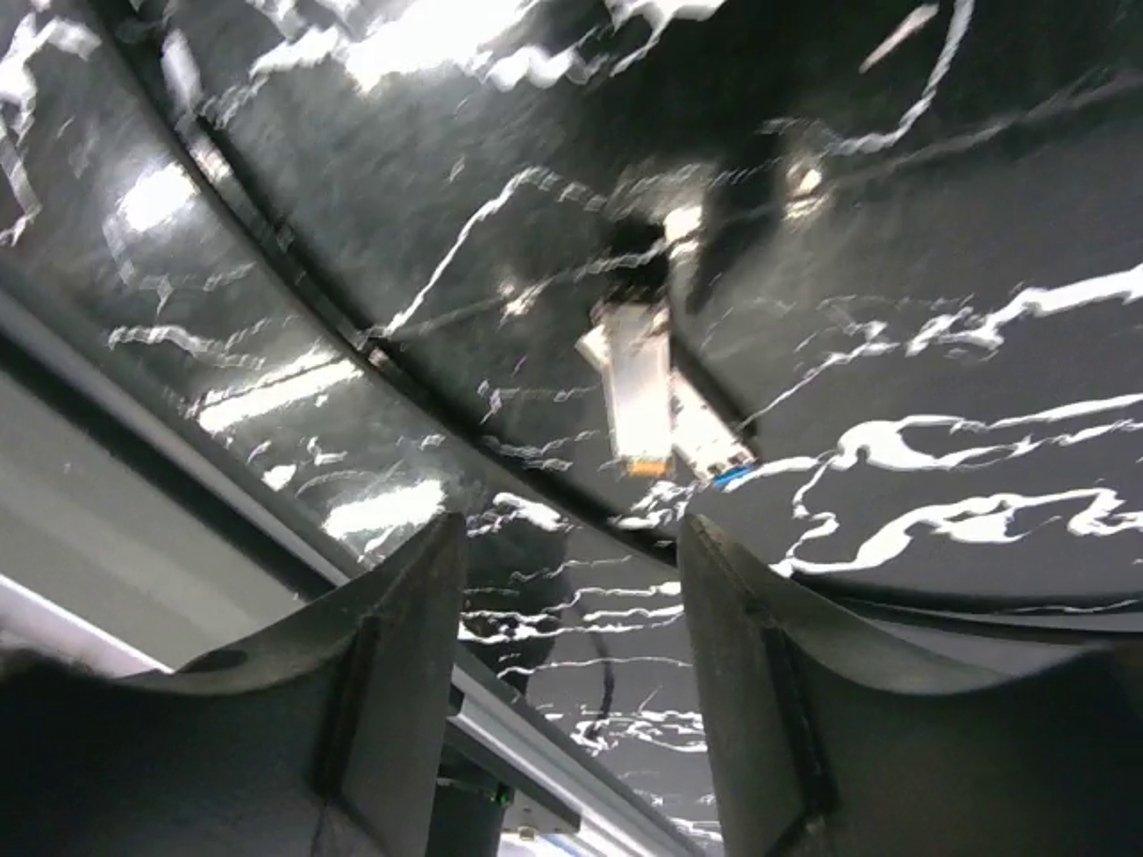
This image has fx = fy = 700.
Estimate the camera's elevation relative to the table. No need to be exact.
0.13 m
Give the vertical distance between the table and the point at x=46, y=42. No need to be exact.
0.00 m
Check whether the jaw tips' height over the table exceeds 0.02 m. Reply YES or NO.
YES
